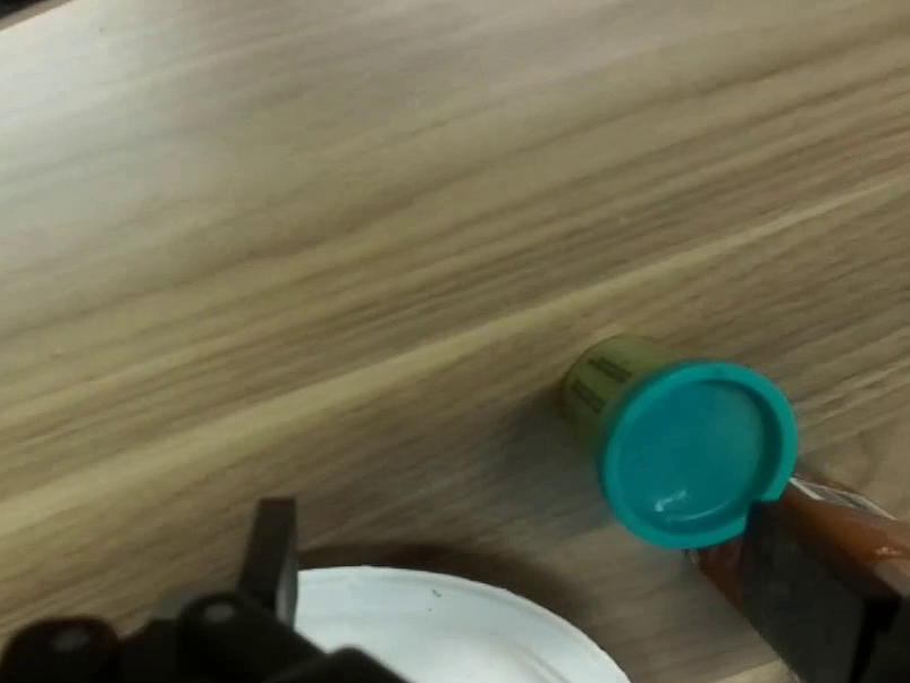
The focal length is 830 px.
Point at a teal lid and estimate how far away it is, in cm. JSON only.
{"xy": [697, 452], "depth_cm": 21.7}
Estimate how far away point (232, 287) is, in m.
0.243
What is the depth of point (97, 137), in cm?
22.7
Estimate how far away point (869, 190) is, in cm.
24.9
